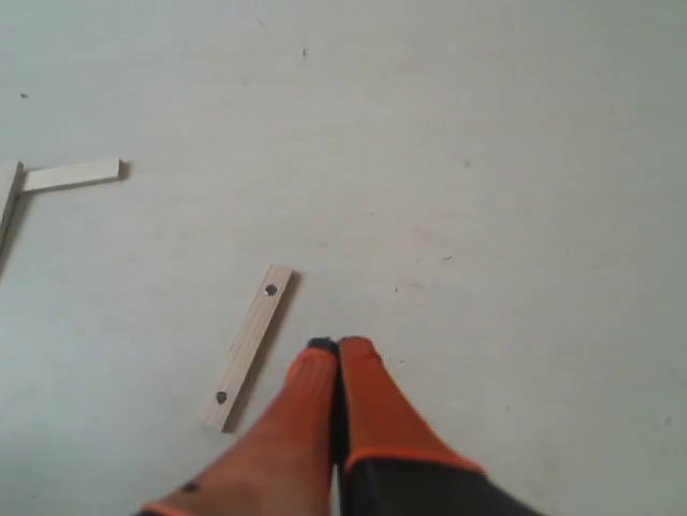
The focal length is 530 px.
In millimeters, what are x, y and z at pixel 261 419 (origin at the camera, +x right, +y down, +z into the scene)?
(-12, 28, 80)

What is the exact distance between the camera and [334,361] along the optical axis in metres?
0.10

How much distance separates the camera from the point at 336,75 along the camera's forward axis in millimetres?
446

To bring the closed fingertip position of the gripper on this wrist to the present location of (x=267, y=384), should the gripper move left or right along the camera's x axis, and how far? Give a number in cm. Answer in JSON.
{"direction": "left", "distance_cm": 4.6}

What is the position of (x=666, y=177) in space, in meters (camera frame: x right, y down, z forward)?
(0.215, -0.038, 0.354)

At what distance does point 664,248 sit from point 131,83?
442 mm

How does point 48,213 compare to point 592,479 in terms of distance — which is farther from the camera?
point 48,213

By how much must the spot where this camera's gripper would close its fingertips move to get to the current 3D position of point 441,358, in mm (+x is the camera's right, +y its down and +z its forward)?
(61, 43, 203)

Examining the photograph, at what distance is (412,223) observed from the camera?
36.9cm

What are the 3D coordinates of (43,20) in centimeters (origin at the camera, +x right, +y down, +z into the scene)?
(-30.4, -21.8, 54.3)

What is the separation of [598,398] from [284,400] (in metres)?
0.27

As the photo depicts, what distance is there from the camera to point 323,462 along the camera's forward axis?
0.07 m

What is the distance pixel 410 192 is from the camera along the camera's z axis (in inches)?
14.99

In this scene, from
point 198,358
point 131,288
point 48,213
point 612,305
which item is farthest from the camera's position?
point 48,213

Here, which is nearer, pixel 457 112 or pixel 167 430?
pixel 167 430

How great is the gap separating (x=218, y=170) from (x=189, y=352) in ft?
0.47

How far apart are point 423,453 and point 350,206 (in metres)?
0.31

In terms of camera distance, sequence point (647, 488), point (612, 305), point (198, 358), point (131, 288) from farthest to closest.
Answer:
point (131, 288) > point (198, 358) > point (612, 305) > point (647, 488)

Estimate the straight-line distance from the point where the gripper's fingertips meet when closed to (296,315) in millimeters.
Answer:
234

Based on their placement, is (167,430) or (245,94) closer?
(167,430)

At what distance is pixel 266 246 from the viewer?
0.38 metres

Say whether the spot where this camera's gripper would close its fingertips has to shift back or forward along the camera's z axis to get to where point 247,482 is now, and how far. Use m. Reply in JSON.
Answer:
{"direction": "back", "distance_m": 0.056}

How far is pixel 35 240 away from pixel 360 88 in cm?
28.1

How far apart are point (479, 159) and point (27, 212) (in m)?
0.35

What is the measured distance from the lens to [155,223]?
40.4 centimetres

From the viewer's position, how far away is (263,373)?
337mm

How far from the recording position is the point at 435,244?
358mm
